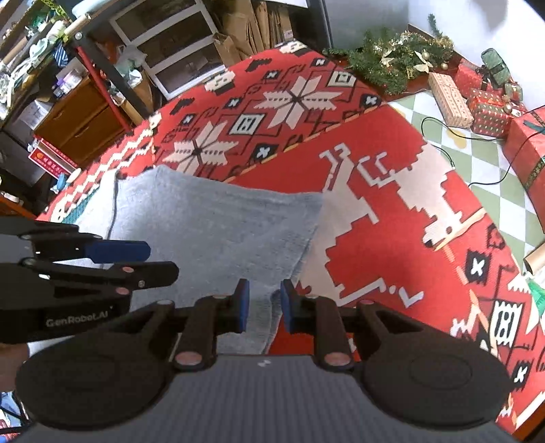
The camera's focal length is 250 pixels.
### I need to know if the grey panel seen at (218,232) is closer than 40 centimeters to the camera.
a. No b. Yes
b. Yes

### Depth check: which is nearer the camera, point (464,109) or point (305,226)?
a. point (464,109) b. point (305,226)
b. point (305,226)

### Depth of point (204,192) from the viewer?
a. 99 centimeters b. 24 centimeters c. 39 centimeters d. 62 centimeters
b. 24 centimeters

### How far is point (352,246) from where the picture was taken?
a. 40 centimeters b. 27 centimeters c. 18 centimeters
c. 18 centimeters

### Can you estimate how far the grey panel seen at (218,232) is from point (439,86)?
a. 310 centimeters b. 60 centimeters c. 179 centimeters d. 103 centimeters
d. 103 centimeters

